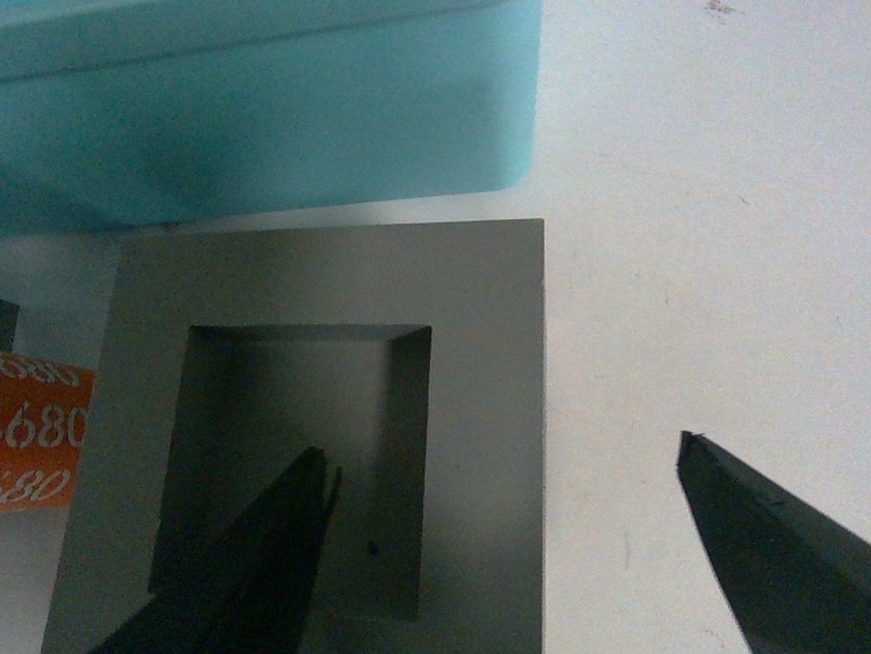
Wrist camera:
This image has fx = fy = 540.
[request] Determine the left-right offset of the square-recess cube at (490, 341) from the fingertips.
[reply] That's 2 mm right.
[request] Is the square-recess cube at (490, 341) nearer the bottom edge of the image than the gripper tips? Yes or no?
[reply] No.
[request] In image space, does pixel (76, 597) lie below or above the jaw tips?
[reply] Pixel (76, 597) appears below the jaw tips in the photo.
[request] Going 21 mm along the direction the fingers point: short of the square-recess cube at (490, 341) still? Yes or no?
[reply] No.
